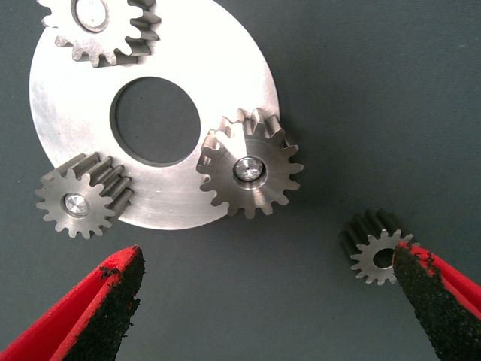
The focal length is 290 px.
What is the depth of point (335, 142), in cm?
17.1
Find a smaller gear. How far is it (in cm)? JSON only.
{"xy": [84, 193], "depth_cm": 14.6}
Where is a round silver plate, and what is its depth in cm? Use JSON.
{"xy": [204, 53], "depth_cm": 14.4}
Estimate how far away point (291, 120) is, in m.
0.165
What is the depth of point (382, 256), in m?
0.183
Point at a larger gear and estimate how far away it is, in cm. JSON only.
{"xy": [107, 31], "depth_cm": 11.7}
